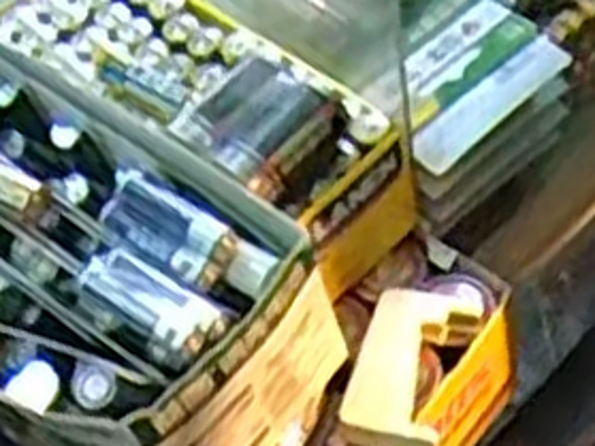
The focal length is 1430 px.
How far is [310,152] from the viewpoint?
1.594ft

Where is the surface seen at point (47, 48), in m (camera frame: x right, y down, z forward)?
(-0.096, -0.067, 0.561)

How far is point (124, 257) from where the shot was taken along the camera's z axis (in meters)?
0.418

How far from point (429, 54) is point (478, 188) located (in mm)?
56

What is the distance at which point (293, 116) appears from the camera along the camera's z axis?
19.02 inches

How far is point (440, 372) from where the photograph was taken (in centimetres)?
50.5

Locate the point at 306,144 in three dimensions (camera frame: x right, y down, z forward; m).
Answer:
(0.003, -0.027, 0.484)

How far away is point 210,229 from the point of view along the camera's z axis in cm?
41.6

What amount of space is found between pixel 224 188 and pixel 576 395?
241 millimetres

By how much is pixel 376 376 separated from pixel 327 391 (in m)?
0.018

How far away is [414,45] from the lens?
1.861 feet

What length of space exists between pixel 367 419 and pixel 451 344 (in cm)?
5.1

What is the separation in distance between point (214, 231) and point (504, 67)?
18.2cm

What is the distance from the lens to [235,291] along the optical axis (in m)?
0.419

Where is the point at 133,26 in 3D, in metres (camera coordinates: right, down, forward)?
(-0.064, -0.076, 0.566)

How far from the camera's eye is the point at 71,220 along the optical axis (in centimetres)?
44.3

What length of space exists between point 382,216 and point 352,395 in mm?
70

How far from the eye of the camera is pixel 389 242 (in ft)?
1.711
